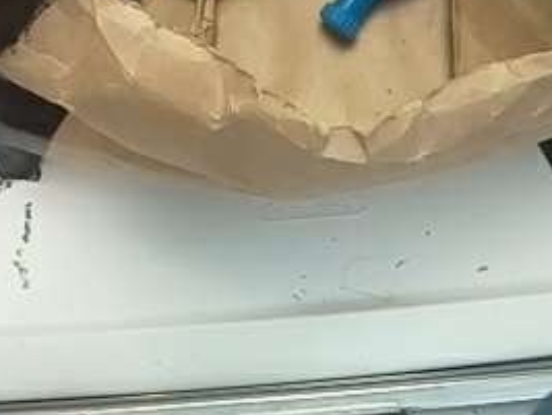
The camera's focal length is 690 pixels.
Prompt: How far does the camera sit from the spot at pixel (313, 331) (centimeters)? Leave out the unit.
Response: 28.4

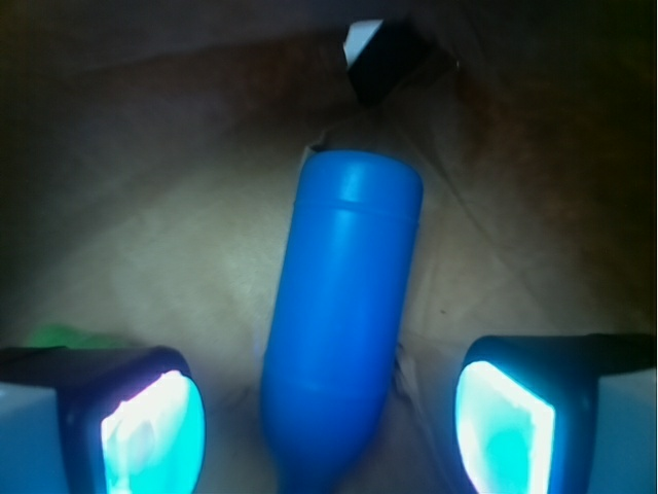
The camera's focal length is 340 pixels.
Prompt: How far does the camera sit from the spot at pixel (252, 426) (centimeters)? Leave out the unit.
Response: 10.5

